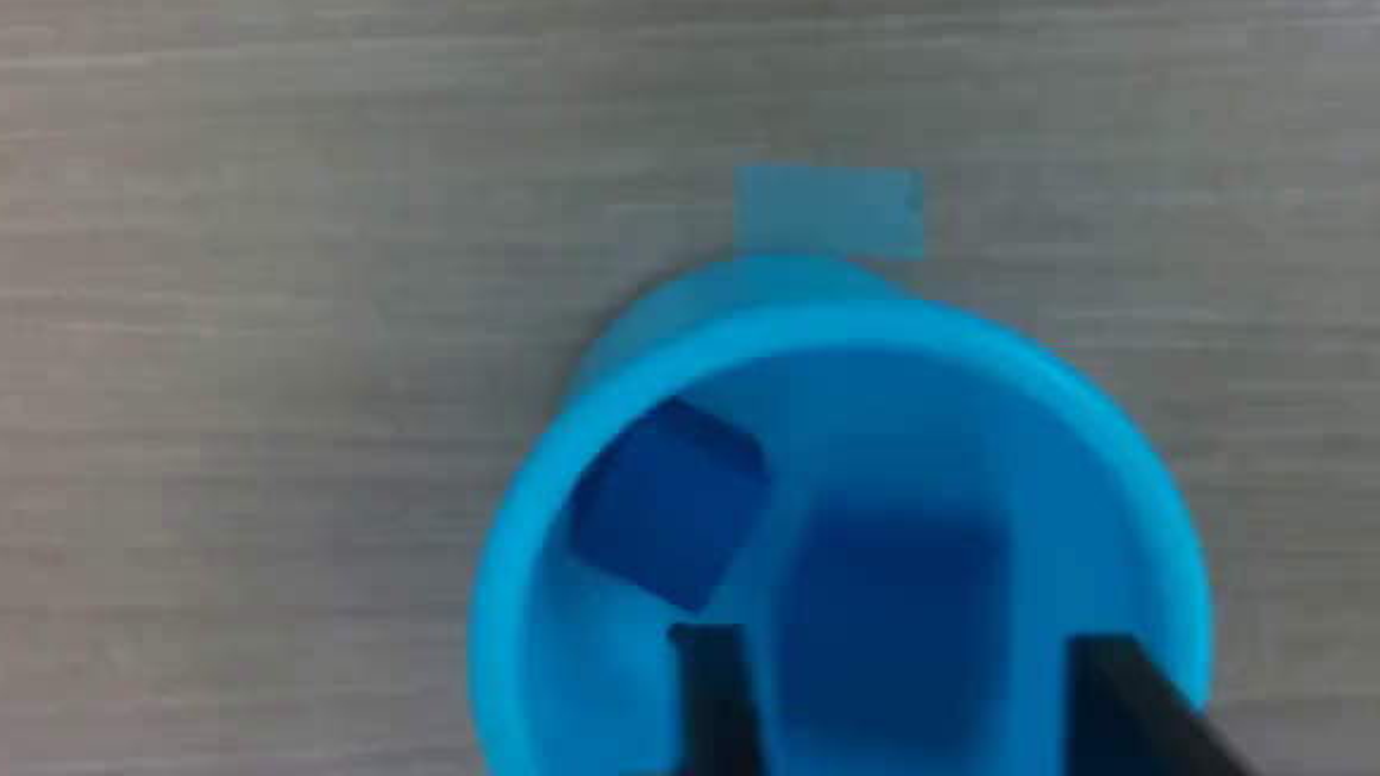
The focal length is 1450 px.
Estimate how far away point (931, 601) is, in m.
0.260
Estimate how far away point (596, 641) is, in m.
0.254
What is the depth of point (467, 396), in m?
0.267
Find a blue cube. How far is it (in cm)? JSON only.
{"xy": [669, 503], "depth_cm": 23.6}
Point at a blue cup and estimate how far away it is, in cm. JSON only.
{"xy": [795, 453], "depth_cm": 26.1}
